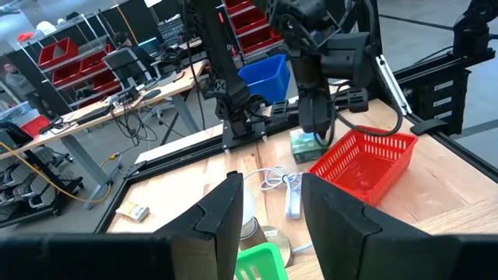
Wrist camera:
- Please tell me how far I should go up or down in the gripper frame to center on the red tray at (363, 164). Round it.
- 15 cm down.
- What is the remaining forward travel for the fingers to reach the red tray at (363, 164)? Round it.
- ~33 cm.
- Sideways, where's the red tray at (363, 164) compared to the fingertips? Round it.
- 20 cm to the right.
